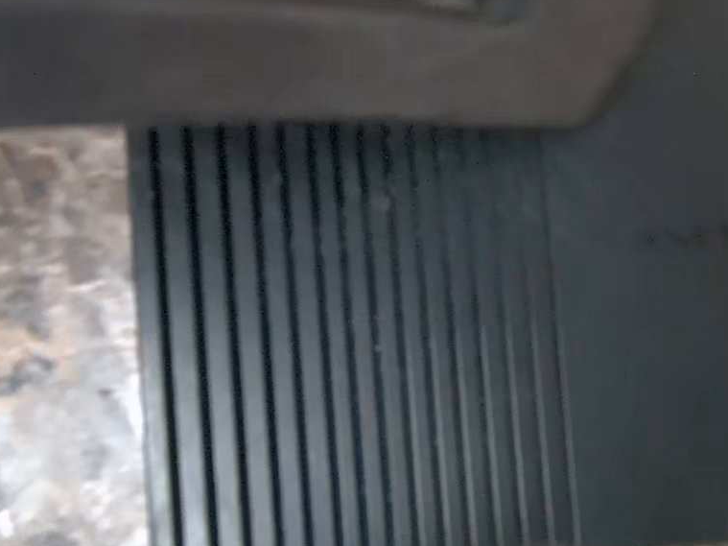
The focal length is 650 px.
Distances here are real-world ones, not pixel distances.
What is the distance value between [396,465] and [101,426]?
0.060m

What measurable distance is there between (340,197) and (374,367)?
0.065 feet

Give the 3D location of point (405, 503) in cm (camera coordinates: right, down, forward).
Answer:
(0.5, 2.6, 7.6)

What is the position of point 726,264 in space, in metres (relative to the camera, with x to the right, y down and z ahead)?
(0.041, -0.001, 0.068)

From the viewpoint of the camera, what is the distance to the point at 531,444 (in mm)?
73

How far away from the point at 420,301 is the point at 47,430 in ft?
0.242

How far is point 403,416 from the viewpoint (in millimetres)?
78

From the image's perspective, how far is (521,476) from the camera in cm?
7.3

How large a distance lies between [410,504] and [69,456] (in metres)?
0.067

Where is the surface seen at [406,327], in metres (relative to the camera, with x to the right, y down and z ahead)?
(0.006, 0.006, 0.077)

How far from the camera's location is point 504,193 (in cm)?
7.5

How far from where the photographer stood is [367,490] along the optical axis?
0.077 m

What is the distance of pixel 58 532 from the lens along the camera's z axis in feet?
0.376

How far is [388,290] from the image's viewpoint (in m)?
0.078

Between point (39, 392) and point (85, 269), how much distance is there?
0.069 ft

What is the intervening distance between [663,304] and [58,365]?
0.097m

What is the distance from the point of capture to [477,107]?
0.219ft

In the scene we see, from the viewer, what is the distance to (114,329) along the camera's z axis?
0.114 m
